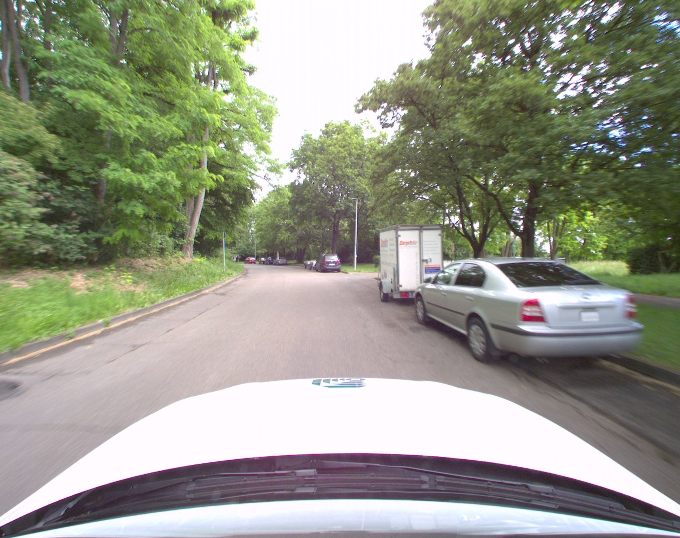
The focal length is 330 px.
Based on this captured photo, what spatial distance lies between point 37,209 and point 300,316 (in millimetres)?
6965

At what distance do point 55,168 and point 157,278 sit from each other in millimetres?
4681

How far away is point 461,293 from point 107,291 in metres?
8.20

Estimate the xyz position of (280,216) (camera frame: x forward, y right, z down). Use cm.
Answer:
(5405, -988, -865)

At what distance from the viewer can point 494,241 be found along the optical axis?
29.0 meters

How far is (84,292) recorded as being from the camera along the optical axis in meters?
8.35

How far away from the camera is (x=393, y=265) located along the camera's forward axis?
10.0m

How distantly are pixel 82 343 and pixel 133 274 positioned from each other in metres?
6.33

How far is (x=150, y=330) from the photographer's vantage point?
685cm

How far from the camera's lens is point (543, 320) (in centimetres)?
390

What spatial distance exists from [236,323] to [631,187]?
30.5 feet

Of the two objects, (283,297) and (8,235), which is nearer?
(8,235)

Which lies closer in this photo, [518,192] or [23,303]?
[23,303]

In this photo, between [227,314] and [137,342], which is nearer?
[137,342]

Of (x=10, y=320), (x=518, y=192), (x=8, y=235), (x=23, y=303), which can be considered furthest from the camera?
(x=518, y=192)

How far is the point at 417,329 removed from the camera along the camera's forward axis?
665cm

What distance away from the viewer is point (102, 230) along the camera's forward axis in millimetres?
10085

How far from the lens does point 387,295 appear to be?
1053 centimetres

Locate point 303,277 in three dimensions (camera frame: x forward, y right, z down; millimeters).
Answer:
(20556, -2296, 515)

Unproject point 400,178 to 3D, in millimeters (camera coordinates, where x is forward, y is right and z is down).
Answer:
(13955, 2599, -3829)

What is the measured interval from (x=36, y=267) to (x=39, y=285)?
1524 mm

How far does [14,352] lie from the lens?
190 inches

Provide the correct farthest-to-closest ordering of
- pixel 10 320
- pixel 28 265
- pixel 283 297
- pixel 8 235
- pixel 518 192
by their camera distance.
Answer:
pixel 518 192
pixel 283 297
pixel 28 265
pixel 8 235
pixel 10 320
